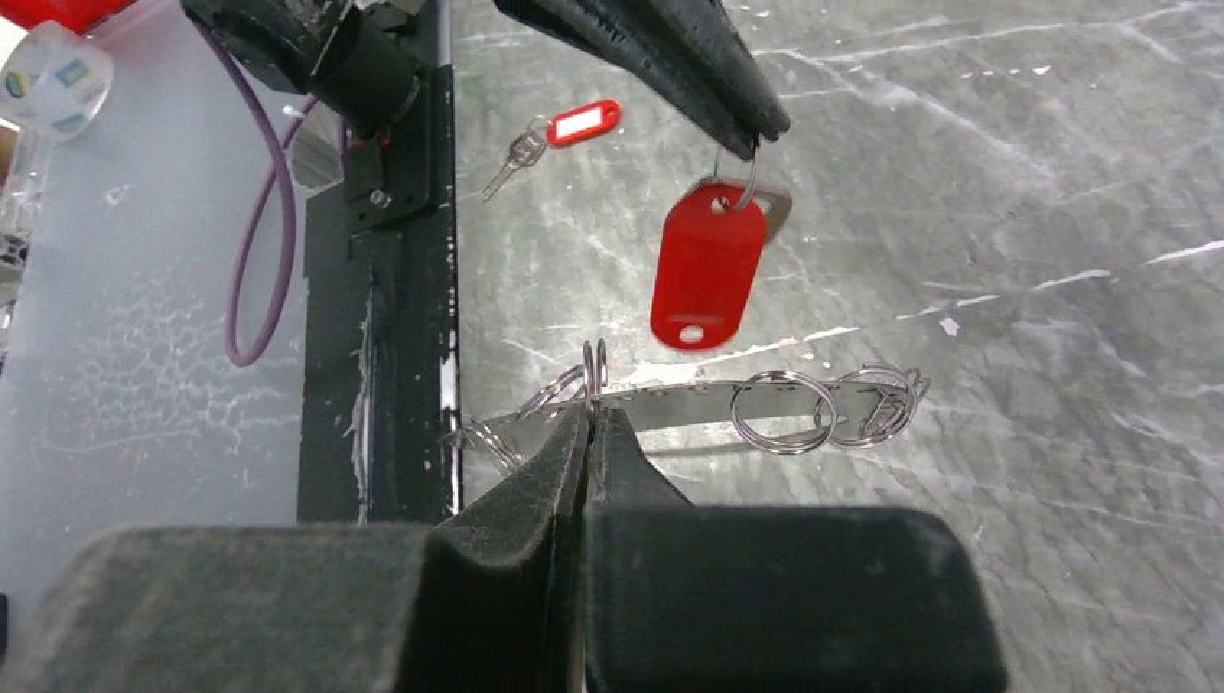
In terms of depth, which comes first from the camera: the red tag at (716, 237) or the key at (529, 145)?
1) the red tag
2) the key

1

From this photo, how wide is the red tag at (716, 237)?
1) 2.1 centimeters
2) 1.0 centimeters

1

